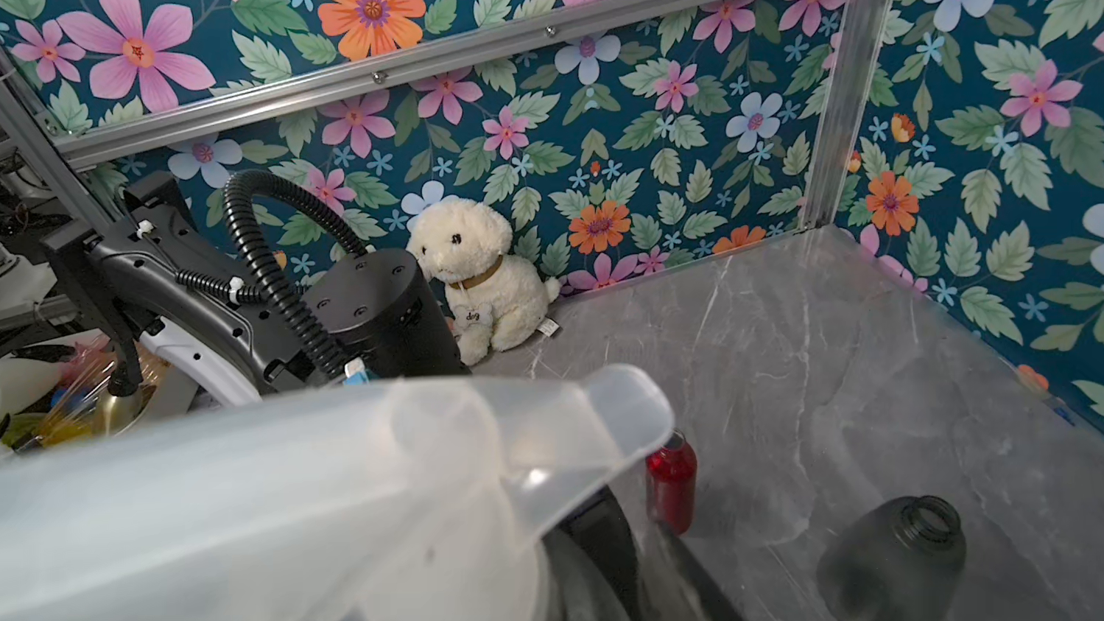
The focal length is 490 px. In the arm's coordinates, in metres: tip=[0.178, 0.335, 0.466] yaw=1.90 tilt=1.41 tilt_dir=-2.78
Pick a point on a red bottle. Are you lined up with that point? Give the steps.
Red bottle: at (671, 465)
Spot straight below the gripper: (493, 551)
Offset right in the picture ≈ 0.110 m
Offset up in the picture ≈ 0.226 m
Picture right, in the arm's axes = (cos(yaw), sin(yaw)) = (cos(1.90), sin(1.90)) = (-0.323, 0.946)
Picture up, in the arm's axes = (-sin(yaw), cos(yaw)) = (-0.946, -0.323)
Move = offset right × picture right + offset up × picture up = 0.110 × (-0.323, 0.946) + 0.226 × (-0.946, -0.323) = (-0.249, 0.031) m
Goal = tip + move = (0.178, 0.335) + (-0.249, 0.031) = (-0.071, 0.366) m
Distance to move = √((-0.249)² + 0.031²) = 0.251 m
Lined up (within 0.02 m)? 0.251 ≥ 0.02, so no
